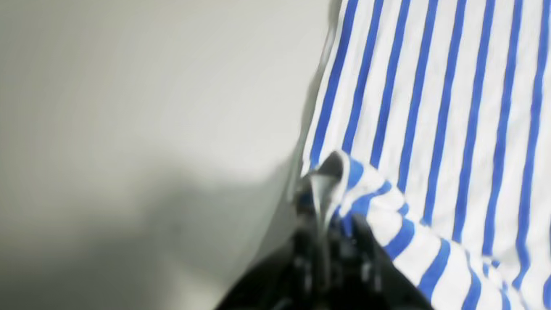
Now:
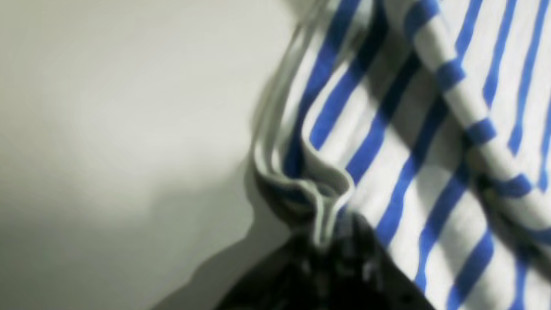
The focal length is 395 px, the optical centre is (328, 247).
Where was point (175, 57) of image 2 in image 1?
[271, 71]
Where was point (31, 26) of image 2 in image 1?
[212, 82]
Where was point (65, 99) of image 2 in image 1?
[233, 107]
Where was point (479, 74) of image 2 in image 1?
[452, 7]
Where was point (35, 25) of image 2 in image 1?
[213, 81]
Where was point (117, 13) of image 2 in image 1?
[242, 62]
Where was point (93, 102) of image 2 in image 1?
[244, 104]
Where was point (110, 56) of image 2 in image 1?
[245, 82]
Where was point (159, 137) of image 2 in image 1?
[275, 110]
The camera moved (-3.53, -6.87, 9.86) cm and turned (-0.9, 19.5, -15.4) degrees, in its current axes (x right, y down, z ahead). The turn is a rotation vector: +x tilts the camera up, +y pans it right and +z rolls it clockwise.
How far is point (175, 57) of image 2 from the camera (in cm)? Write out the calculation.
In image 1: (271, 71)
Lens distortion: small
With the camera's turn undone = (271, 71) rotated by (0.9, -19.5, 15.4) degrees = (180, 18)
Disparity in y = 18 - 57 = -39 px
Pixels from centre = 18 - 247 = -229 px
Depth = (focal length * move down - pixels from centre * move ahead) / disparity = (395 * (-6.87) - (-229) * 9.86) / (-39) = (-2713.65 - (-2257.94)) / (-39) = -455.71 / (-39) = 11.7 cm
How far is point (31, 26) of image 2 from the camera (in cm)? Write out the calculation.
In image 1: (212, 82)
Lens distortion: small
With the camera's turn undone = (212, 82) rotated by (0.9, -19.5, 15.4) degrees = (105, -1)
Disparity in x = 105 - 31 = 74 px
Pixels from centre = 105 - 328 = -223 px
Depth = (focal length * move right - pixels from centre * move ahead) / disparity = (395 * (-3.53) - (-223) * 9.86) / 74 = (-1394.35 - (-2198.78)) / 74 = 804.43 / 74 = 10.9 cm
